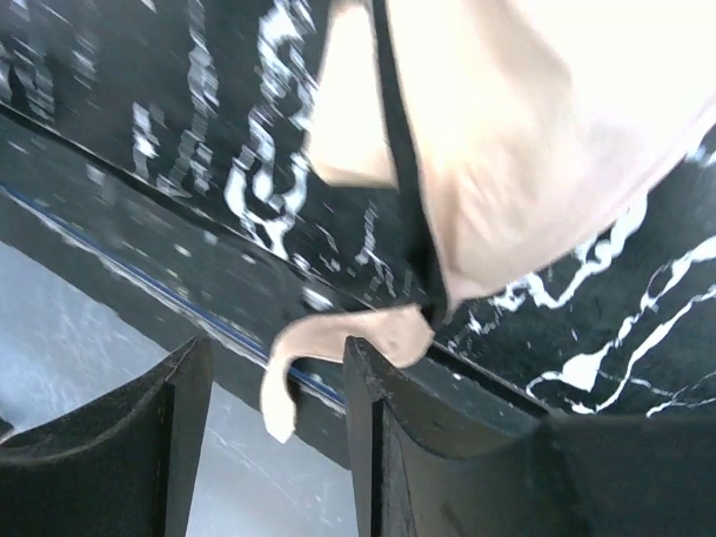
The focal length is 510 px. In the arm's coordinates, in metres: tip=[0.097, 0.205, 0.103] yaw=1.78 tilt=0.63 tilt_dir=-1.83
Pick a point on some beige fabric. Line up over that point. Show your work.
Beige fabric: pixel (566, 93)
Going straight down, the gripper lands at: (406, 219)
Offset right in the picture: about 0.054 m
Offset up in the picture: about 0.071 m
Picture right, in the arm's axes = (cos(yaw), sin(yaw)) = (cos(1.78), sin(1.78)) = (-0.208, 0.978)
Picture up, in the arm's axes = (-sin(yaw), cos(yaw)) = (-0.978, -0.208)
Move = offset right * picture right + offset up * picture up = 0.054 * (-0.208, 0.978) + 0.071 * (-0.978, -0.208) = (-0.081, 0.038) m
New position = tip + move = (0.097, 0.205) + (-0.081, 0.038) = (0.016, 0.243) m
Length of the move = sqrt((-0.081)^2 + 0.038^2) = 0.089 m
Lined up before the move (within 0.02 m)? 0.089 >= 0.02, so no
